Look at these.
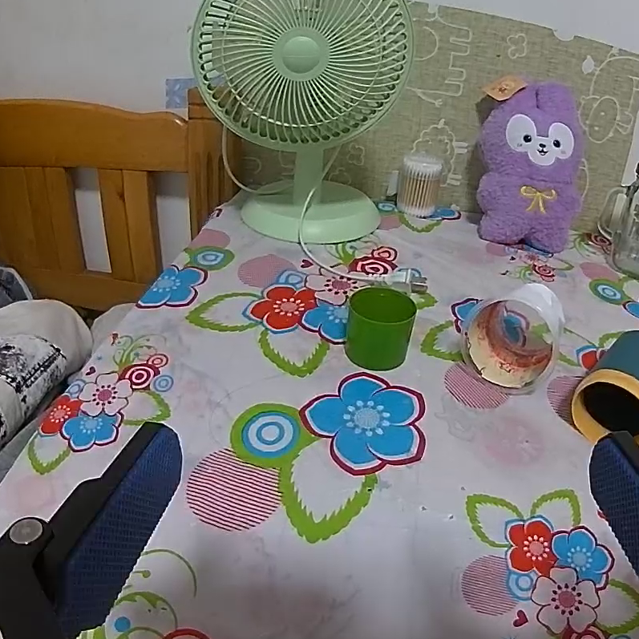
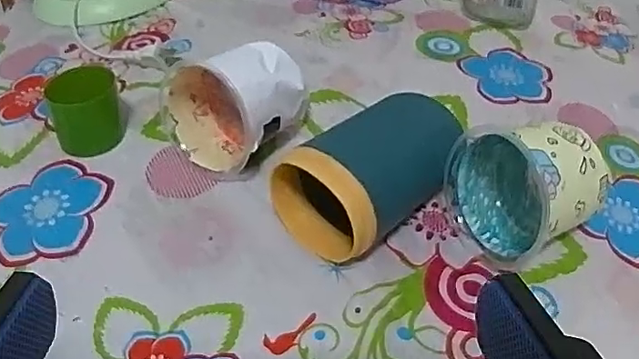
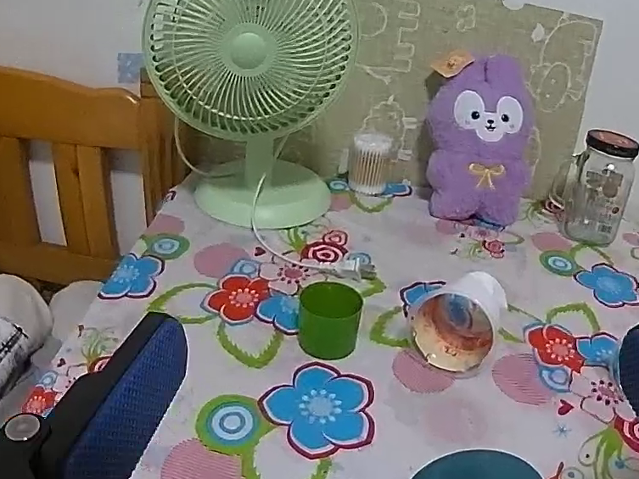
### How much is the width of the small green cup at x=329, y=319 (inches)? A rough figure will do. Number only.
2

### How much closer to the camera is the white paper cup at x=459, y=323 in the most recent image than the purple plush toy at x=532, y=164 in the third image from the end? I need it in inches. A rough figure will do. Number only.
4

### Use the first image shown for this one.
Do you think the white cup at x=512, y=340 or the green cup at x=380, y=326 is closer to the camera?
green cup

